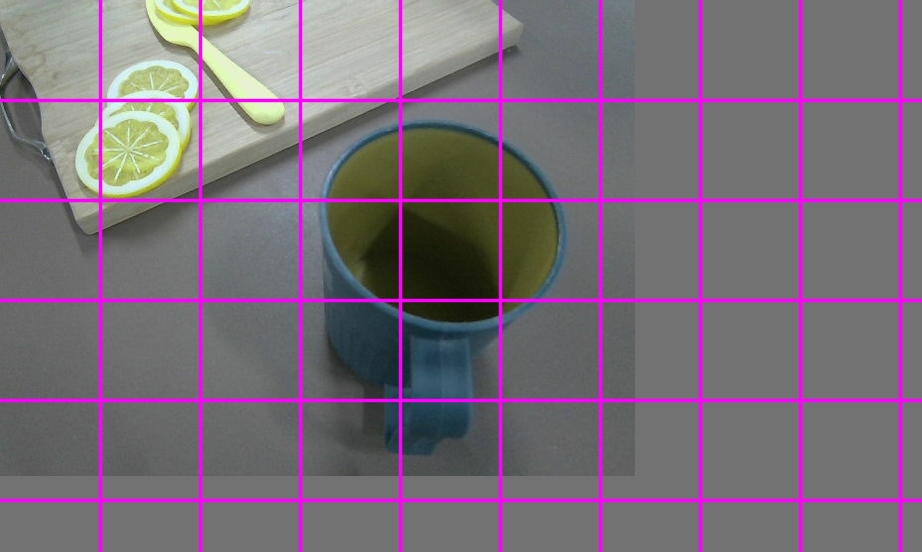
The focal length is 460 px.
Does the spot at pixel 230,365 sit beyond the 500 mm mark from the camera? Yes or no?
no
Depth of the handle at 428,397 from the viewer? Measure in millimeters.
approx. 136 mm
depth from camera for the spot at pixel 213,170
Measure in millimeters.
approx. 275 mm
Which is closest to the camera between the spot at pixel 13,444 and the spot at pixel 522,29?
the spot at pixel 13,444
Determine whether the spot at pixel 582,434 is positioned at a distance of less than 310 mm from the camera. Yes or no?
yes
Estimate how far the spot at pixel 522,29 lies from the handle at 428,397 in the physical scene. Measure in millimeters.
approx. 312 mm
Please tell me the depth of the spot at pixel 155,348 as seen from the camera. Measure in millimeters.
approx. 232 mm
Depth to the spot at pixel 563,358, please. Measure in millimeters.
approx. 227 mm
